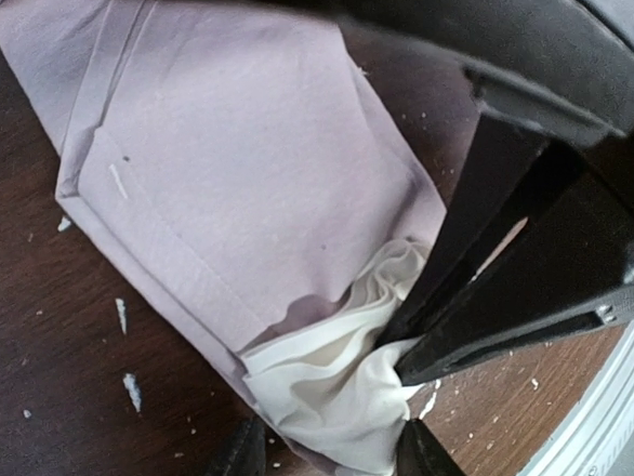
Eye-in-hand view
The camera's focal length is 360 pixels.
Prompt: If you measured straight from the dusty mauve-pink soft fabric underwear at [243, 172] to the spot at [78, 98] with a ruler, what would you get? Round it. Don't use digits.
Response: Five centimetres

Prompt: am i right that the spot at [78, 98] is further from camera than the spot at [355, 105]
(Y/N)
Response: N

Prompt: Please tell me the depth of the dusty mauve-pink soft fabric underwear at [243, 172] as seen from the camera. Round it. Don't use digits.
Response: Ten centimetres

Prompt: Quick one: depth of the spot at [77, 458]? Round it. Don't use digits.
Response: Eight centimetres

Prompt: What's the spatial distance between the spot at [302, 60] and the spot at [355, 105]? Round it. Don't use digits.
Response: Two centimetres

Prompt: Need to know the nearer one: the spot at [372, 372] or the spot at [564, 369].
Response: The spot at [372, 372]

